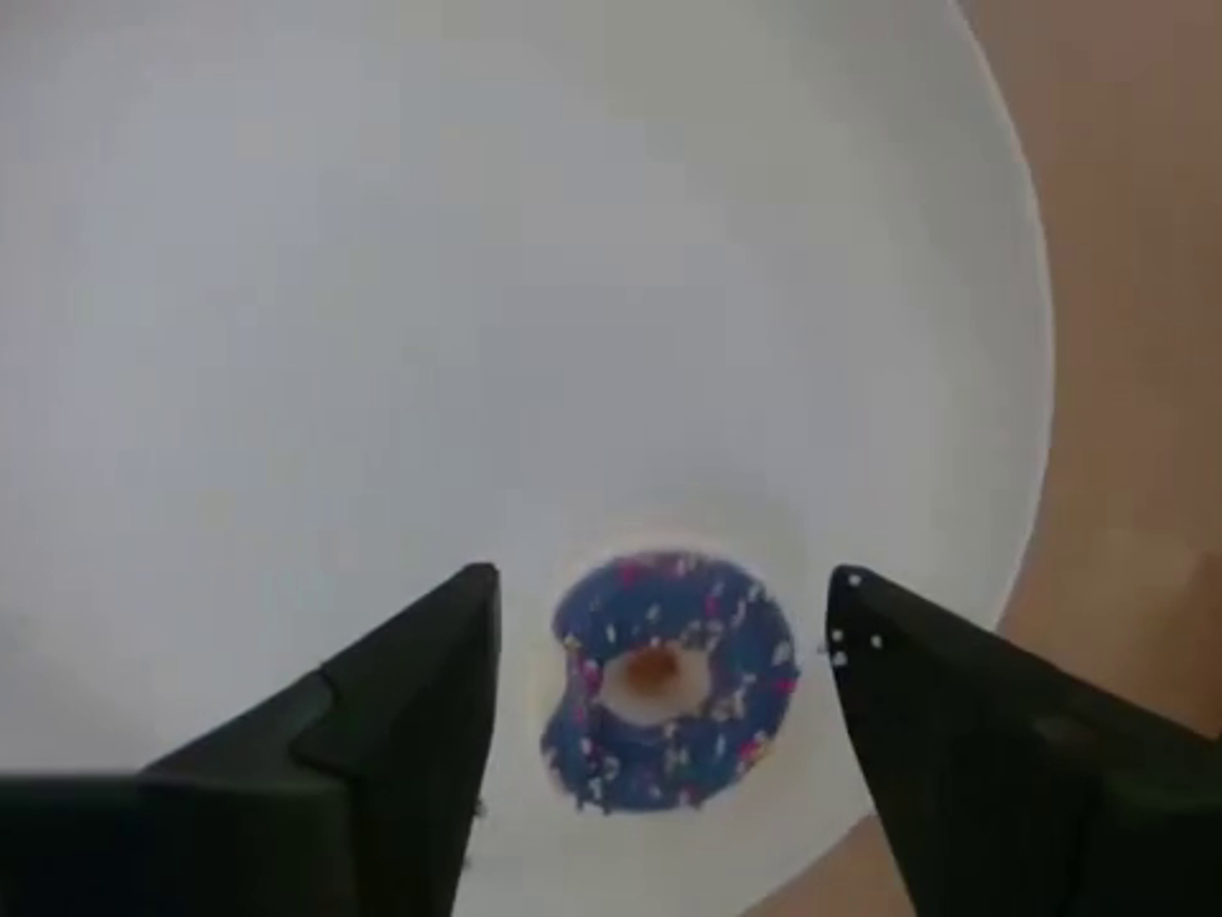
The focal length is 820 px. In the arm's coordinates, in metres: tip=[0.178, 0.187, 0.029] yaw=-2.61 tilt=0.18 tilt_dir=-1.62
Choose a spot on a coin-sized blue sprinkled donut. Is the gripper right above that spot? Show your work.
Coin-sized blue sprinkled donut: pixel (665, 676)
Going straight down, the gripper lands at: (647, 525)
Gap right in the picture: about 0.003 m
Gap up in the picture: about -0.026 m
Picture right, in the arm's axes = (cos(yaw), sin(yaw)) = (cos(-2.61), sin(-2.61)) = (-0.862, -0.507)
Picture up, in the arm's axes = (-sin(yaw), cos(yaw)) = (0.507, -0.862)
Move = gap right * picture right + gap up * picture up = 0.003 * (-0.862, -0.507) + (-0.026) * (0.507, -0.862) = (-0.016, 0.021) m
New position = tip + move = (0.178, 0.187) + (-0.016, 0.021) = (0.162, 0.208) m
Length of the move = sqrt((-0.016)^2 + 0.021^2) = 0.026 m
Lined up (within 0.02 m)? 0.026 >= 0.02, so no
